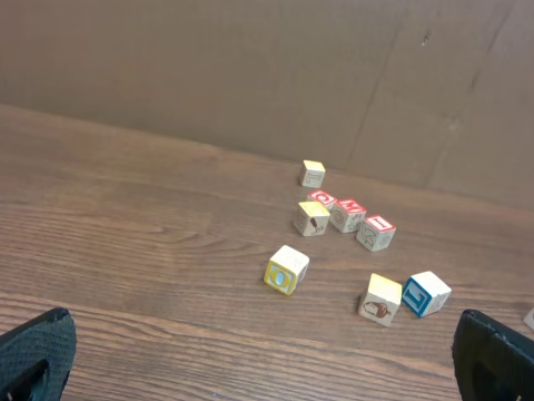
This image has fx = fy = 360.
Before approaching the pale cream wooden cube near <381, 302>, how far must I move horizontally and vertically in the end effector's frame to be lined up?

To line the gripper up with the pale cream wooden cube near <381, 302> in its own frame, it should move 11.0 centimetres to the right and 15.2 centimetres down.

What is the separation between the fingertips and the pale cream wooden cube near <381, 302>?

My estimate: 26.0 centimetres.

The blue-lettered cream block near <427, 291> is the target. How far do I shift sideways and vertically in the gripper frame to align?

It's 16.0 centimetres to the right and 15.5 centimetres down in the gripper's frame.

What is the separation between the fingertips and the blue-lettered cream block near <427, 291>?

My estimate: 29.8 centimetres.

